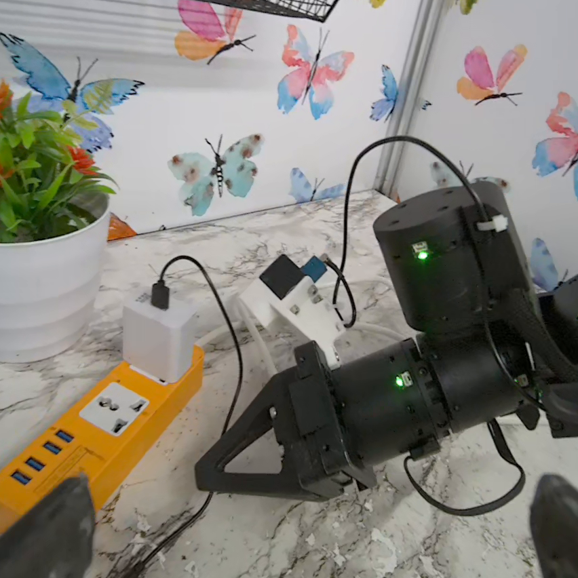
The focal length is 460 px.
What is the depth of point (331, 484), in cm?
23.6
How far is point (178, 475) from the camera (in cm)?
31.4
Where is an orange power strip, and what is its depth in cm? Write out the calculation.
Position in the image: (100, 437)
Edge pixels: (70, 408), (129, 472)
Apparent size = √((129 - 70)² + (472 - 408)²) = 87 px
Actual size ≈ 5.6 cm
Distance from the camera = focal length × actual size / apparent size = 460 × 5.6 / 87 = 29.6 cm
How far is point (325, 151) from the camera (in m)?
0.77
